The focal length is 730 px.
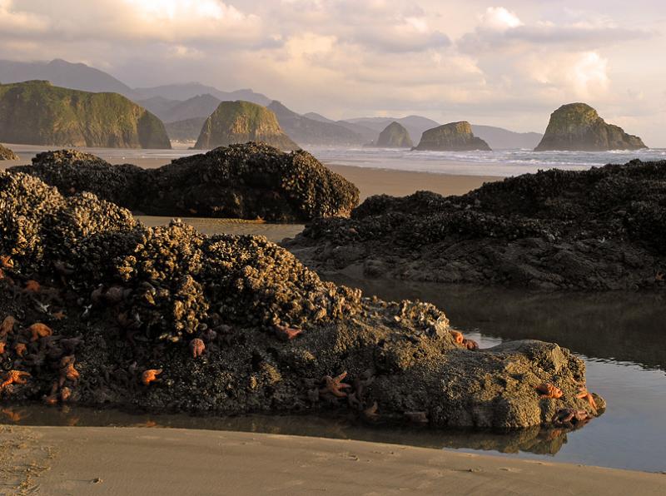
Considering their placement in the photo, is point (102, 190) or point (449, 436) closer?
point (449, 436)

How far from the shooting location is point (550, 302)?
28.9 feet

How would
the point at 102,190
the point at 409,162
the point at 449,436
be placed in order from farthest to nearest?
the point at 409,162 > the point at 102,190 > the point at 449,436

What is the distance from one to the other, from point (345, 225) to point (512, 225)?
102 inches

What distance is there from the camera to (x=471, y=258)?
33.8 feet

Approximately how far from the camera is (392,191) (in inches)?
930

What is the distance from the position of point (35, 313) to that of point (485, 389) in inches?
133

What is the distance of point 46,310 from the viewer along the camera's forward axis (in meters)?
5.58

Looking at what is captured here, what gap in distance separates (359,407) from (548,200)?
310 inches

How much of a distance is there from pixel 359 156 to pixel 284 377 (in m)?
59.8

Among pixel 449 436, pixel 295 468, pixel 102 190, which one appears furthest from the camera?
pixel 102 190

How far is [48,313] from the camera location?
5.56 metres

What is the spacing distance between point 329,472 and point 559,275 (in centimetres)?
691

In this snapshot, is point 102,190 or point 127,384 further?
point 102,190

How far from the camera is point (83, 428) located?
438 centimetres

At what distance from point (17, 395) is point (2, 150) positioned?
37.0 m

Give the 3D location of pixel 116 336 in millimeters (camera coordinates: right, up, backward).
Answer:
(-1592, -651, -5395)

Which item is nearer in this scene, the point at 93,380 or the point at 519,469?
the point at 519,469

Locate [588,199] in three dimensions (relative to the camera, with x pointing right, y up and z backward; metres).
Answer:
(4.13, 0.79, -11.88)

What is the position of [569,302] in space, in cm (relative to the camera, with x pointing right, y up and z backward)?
(284, -66, -883)

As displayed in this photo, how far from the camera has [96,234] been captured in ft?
19.7

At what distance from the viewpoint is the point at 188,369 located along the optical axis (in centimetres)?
512

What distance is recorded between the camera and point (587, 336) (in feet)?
23.6
